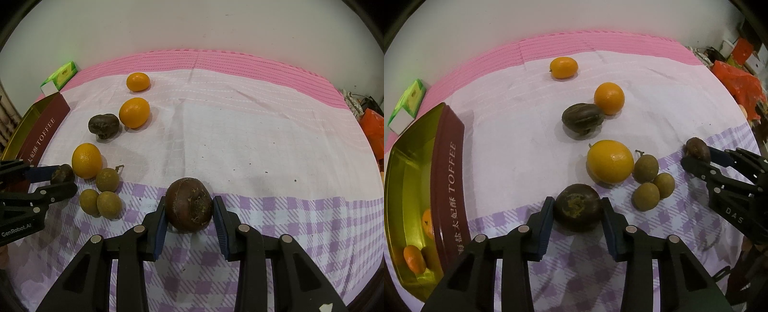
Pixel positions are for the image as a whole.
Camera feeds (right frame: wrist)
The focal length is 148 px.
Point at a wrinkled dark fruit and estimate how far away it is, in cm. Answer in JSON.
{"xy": [582, 117], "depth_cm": 13.1}
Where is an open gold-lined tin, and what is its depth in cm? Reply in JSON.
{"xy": [449, 168], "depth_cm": 11.1}
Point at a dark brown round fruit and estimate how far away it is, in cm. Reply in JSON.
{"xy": [578, 207], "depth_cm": 10.4}
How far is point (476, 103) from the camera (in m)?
0.176
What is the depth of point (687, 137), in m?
0.162
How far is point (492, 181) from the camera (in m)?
0.132
